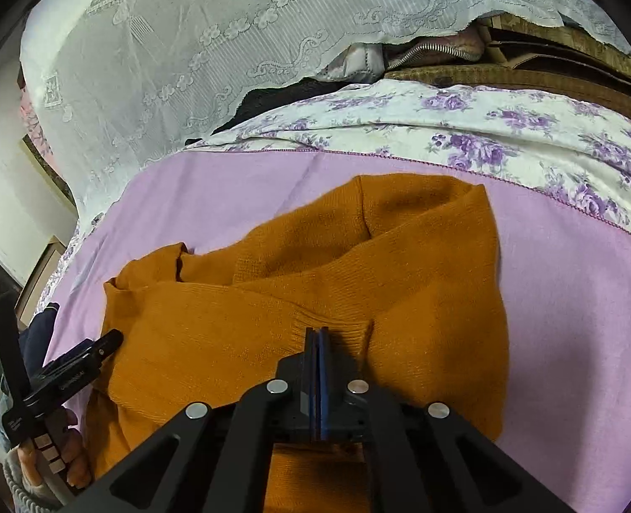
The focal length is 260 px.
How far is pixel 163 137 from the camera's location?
547 millimetres

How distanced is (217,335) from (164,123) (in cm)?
62.9

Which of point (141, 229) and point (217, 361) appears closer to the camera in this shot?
point (217, 361)

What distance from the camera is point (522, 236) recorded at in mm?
107

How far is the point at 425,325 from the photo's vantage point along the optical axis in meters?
0.095

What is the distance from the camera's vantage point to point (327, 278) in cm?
12.8

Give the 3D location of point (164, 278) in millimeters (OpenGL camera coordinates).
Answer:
(-132, -18, -198)

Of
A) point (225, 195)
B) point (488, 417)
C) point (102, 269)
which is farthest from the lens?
point (102, 269)

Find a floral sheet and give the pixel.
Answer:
(483, 132)

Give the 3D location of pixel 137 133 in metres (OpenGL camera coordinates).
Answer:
(-0.493, 0.351, -0.534)

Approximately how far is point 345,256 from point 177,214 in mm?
261

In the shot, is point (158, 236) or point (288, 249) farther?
point (158, 236)

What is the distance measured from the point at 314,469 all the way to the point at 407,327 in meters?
0.074

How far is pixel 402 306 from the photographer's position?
0.108m

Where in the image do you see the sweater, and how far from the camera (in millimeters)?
[316, 279], 131 millimeters

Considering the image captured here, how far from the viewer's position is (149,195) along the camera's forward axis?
0.382m

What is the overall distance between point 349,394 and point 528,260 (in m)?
0.111

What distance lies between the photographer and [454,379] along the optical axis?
79mm

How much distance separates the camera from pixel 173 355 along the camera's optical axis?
0.135 meters
